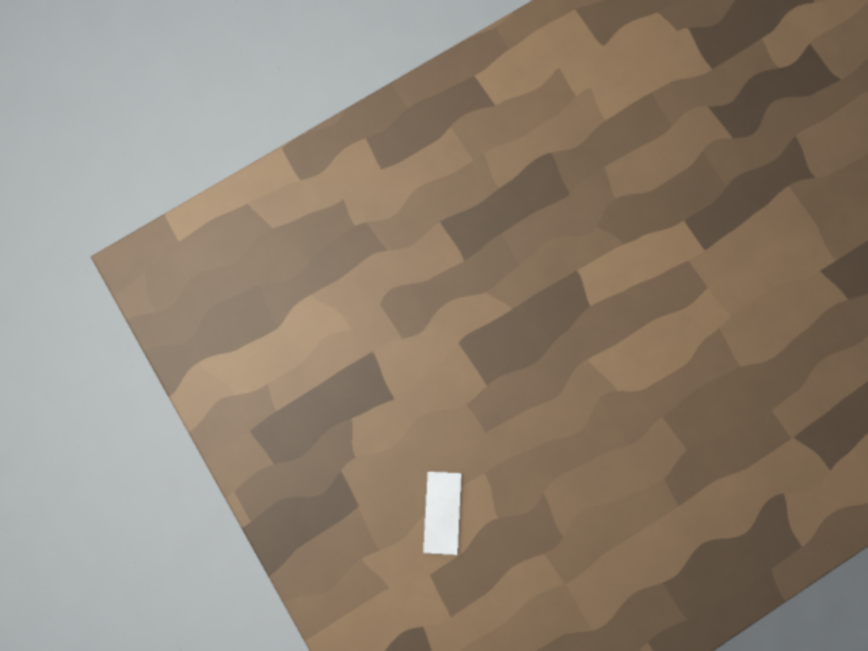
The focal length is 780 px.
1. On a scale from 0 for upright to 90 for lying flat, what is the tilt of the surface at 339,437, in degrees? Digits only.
90
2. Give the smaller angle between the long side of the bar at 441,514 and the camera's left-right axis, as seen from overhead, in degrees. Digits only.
87
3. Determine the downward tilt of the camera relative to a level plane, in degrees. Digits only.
80
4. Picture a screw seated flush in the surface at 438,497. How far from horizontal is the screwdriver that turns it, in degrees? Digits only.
90
